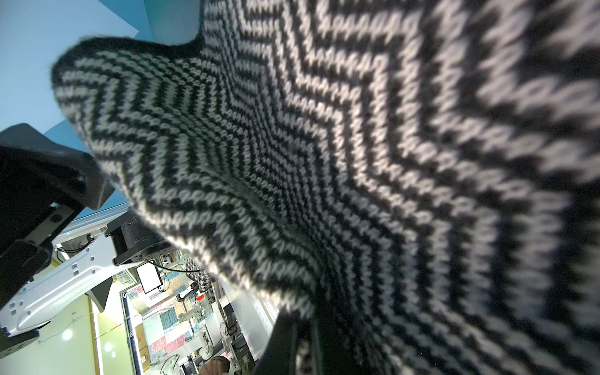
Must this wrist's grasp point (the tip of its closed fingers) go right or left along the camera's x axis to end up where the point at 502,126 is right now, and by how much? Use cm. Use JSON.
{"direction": "right", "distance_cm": 4.3}

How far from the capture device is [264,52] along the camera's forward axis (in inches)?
3.41

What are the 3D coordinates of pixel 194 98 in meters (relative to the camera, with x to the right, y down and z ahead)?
(-0.059, -0.043, 0.119)

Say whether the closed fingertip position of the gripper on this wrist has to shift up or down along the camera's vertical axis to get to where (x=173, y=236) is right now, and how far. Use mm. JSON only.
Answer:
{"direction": "up", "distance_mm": 30}

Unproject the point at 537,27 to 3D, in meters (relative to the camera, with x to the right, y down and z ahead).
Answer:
(0.045, -0.027, 0.039)

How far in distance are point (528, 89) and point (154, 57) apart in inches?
5.81

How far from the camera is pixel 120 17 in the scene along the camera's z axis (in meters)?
0.400

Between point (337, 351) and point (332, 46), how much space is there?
87mm

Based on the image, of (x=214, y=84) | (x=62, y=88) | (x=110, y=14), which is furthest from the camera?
(x=110, y=14)

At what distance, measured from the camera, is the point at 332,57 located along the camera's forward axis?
6.4 cm

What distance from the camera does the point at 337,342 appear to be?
6.8cm

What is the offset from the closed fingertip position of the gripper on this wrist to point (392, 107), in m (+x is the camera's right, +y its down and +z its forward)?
(0.025, -0.069, -0.038)

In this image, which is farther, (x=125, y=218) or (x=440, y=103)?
(x=125, y=218)

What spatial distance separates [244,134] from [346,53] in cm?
7.4

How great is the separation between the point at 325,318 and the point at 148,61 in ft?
0.454

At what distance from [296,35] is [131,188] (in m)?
0.083

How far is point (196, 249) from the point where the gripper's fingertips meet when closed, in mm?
50

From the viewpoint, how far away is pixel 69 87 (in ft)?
0.291

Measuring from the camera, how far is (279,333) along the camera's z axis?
71 millimetres

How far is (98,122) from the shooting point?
0.285 ft

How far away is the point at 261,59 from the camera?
0.297ft

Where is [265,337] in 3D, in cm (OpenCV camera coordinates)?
(-6.7, 29.0, 41.6)

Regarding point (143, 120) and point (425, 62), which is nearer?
point (425, 62)

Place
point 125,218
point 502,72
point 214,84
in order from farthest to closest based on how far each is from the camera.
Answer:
point 125,218, point 214,84, point 502,72

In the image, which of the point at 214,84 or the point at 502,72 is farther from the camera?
the point at 214,84

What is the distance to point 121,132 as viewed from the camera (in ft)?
0.285

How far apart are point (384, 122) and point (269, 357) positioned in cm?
7.3
